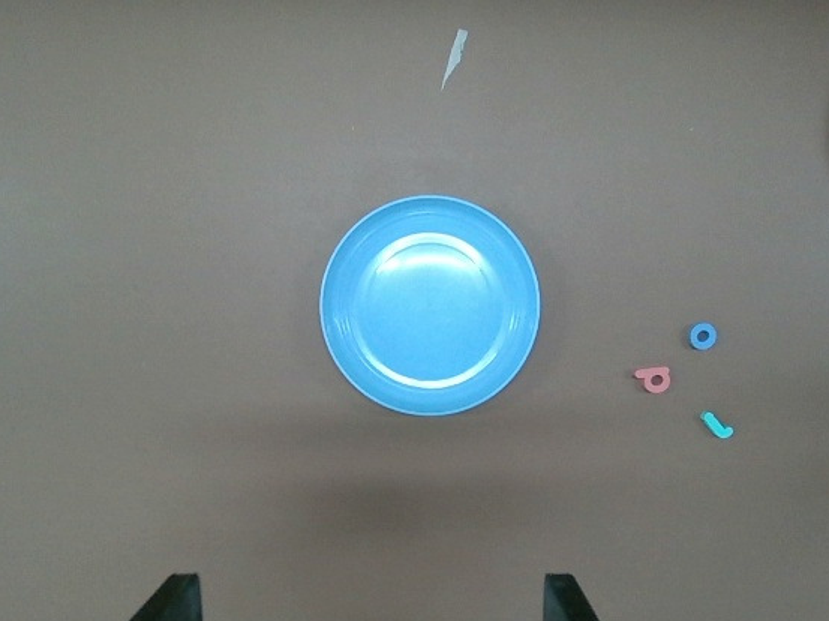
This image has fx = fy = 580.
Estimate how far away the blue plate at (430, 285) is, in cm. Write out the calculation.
True size ~ 19.6 cm
Opposite edges: (430, 197), (430, 414)
Size in pixels = 414 - 197 = 217 px
Distance = focal length * true size / size in pixels = 580 * 19.6 / 217 = 52.4 cm
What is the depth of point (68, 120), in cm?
52.6
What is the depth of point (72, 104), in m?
0.524
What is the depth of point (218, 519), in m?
0.572
